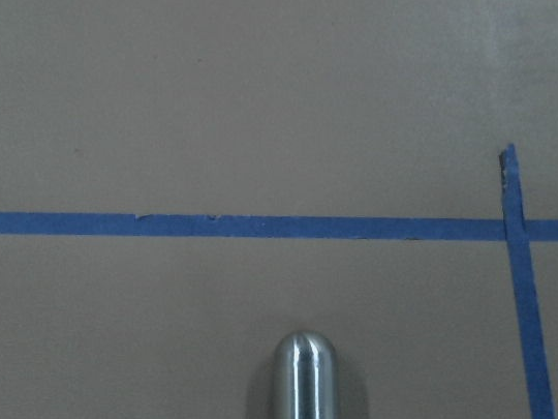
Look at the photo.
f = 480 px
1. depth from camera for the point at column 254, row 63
I'd estimate 23.1cm.
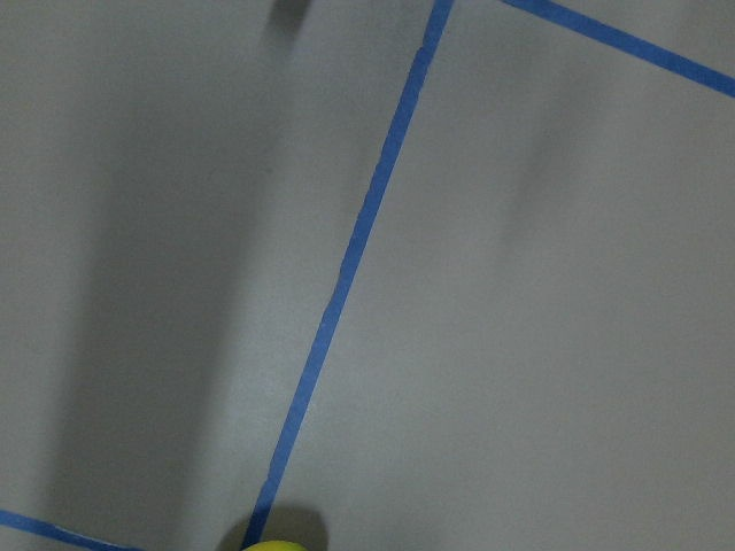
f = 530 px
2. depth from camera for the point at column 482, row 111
I'd estimate 30.6cm.
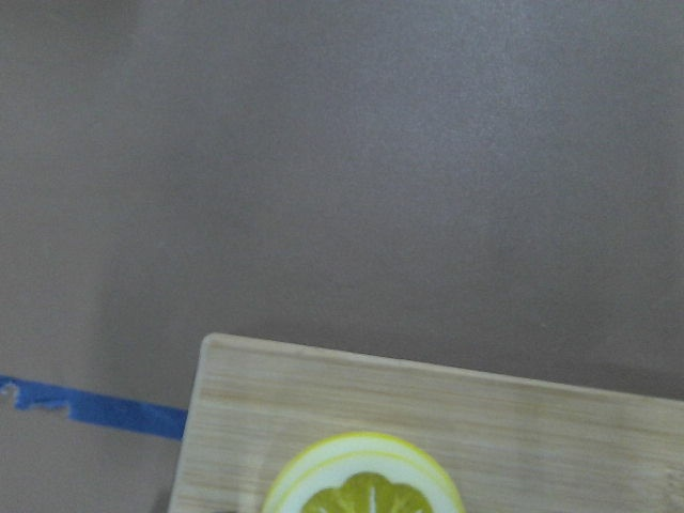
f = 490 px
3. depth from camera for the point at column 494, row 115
I'd estimate 19.5cm.
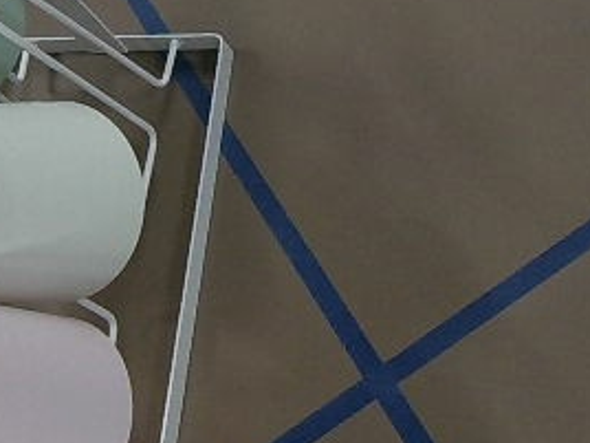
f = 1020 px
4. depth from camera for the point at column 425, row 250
I'd estimate 42.9cm.
